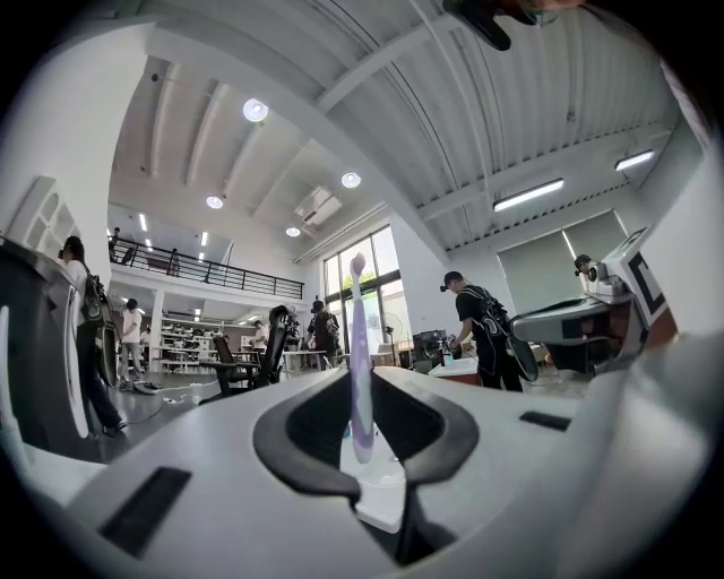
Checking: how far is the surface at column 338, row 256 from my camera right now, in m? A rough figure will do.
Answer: 7.11
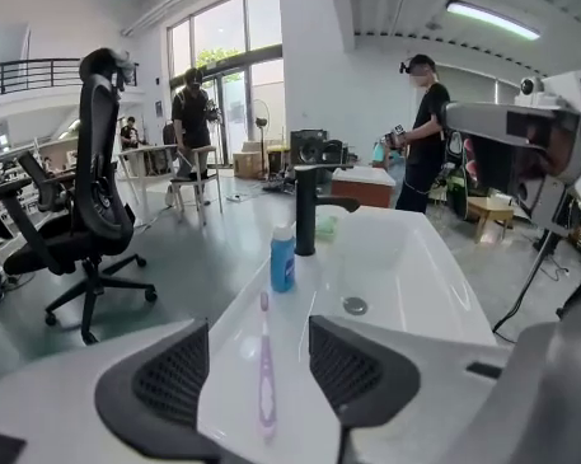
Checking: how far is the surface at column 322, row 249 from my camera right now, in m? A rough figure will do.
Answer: 0.42
